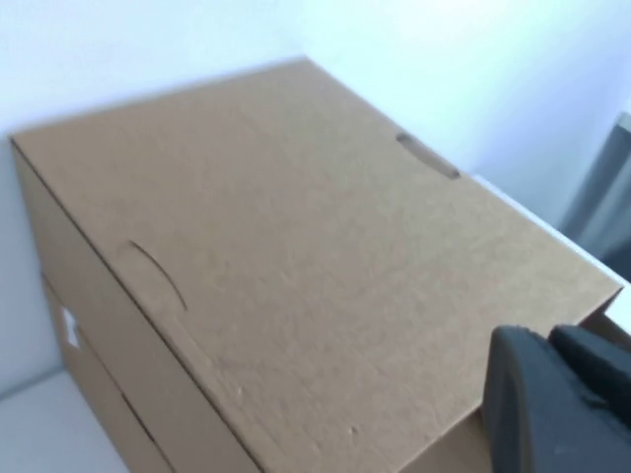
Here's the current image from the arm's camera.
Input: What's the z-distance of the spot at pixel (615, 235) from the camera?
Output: The spot at pixel (615, 235) sits 132.9 cm from the camera.
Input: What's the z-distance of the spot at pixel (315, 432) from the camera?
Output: The spot at pixel (315, 432) sits 32.4 cm from the camera.
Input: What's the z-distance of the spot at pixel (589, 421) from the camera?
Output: The spot at pixel (589, 421) sits 7.4 cm from the camera.
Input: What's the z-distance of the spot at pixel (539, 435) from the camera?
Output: The spot at pixel (539, 435) sits 6.7 cm from the camera.
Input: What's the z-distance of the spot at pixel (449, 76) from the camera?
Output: The spot at pixel (449, 76) sits 73.2 cm from the camera.
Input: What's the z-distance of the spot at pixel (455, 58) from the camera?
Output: The spot at pixel (455, 58) sits 71.9 cm from the camera.
